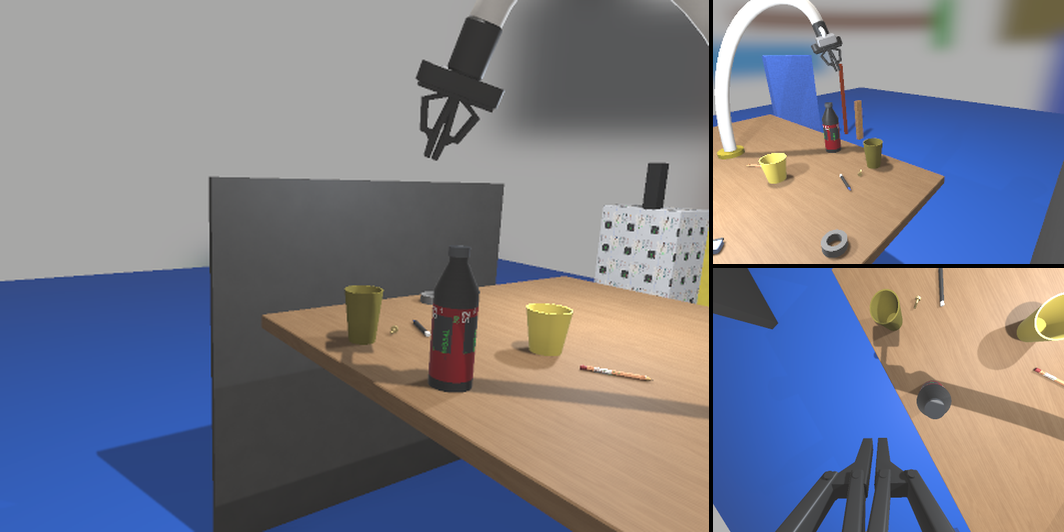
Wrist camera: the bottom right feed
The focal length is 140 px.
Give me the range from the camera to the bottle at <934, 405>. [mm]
I'd say 204 mm.
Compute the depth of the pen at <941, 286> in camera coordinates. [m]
It's about 0.332 m away.
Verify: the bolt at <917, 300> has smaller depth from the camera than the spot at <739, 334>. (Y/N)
Y
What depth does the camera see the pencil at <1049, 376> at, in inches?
Roughly 12.2 in.
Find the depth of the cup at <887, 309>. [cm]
35.6 cm.
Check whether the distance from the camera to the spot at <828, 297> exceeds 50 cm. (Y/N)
Y
